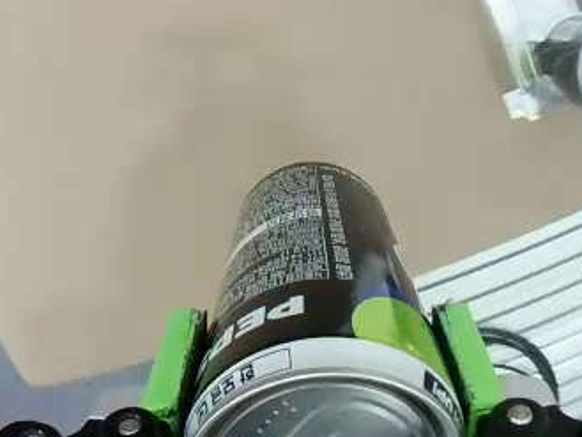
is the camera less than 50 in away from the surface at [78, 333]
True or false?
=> True.
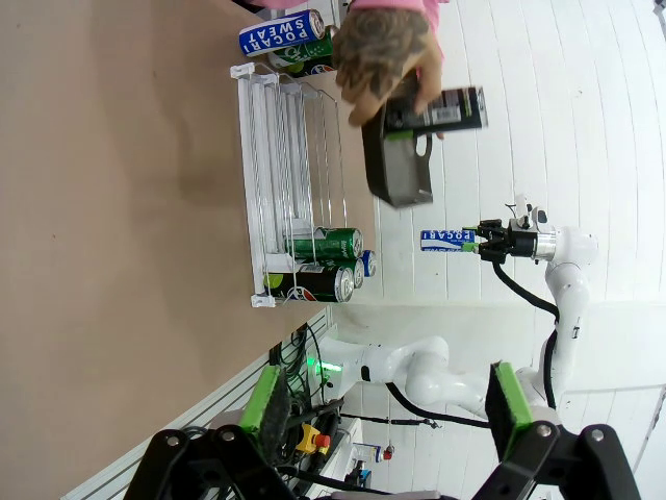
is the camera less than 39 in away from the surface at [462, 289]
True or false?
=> False.
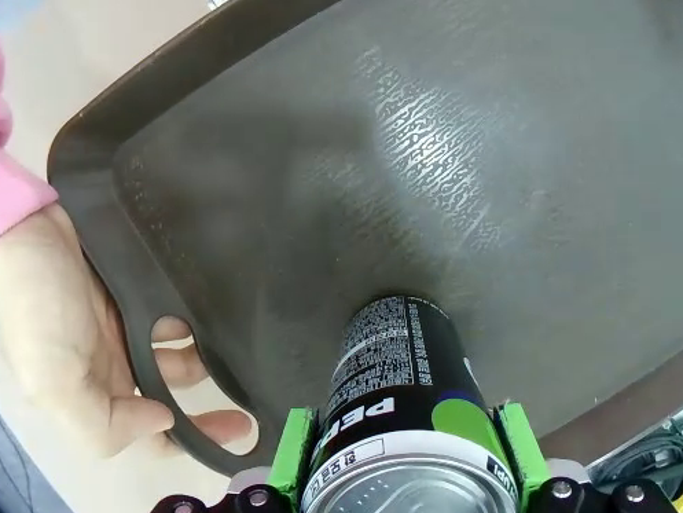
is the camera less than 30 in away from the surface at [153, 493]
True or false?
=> True.
